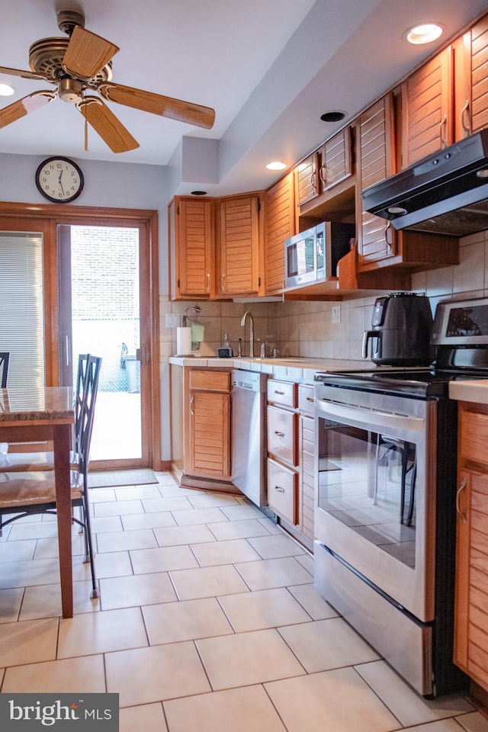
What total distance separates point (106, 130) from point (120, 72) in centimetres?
56

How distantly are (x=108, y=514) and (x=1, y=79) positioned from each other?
2.52 meters

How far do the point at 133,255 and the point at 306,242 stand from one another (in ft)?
6.14

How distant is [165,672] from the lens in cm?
165

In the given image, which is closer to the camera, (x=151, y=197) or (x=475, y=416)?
(x=475, y=416)

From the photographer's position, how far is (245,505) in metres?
3.39

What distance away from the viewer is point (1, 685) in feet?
5.18

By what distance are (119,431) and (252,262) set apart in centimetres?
179

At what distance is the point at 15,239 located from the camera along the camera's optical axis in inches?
161

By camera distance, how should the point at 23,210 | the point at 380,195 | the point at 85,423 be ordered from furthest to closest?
the point at 23,210 → the point at 85,423 → the point at 380,195

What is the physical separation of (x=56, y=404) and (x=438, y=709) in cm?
162

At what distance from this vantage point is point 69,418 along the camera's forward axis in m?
1.90

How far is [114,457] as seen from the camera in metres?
4.38

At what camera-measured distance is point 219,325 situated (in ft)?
14.4

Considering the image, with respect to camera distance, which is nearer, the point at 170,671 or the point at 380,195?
the point at 170,671

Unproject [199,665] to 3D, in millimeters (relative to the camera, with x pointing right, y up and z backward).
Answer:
(-143, -958, -1693)

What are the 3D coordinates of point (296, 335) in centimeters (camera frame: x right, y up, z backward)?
(41, 24, -411)

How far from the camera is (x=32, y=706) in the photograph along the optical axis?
1.48 meters

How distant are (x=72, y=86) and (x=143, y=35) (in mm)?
490

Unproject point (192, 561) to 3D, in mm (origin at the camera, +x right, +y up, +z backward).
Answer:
(-243, -924, -2500)

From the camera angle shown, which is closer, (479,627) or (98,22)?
(479,627)

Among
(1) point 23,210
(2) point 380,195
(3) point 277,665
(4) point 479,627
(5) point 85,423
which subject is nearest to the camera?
(4) point 479,627

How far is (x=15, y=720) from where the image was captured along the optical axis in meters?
1.43
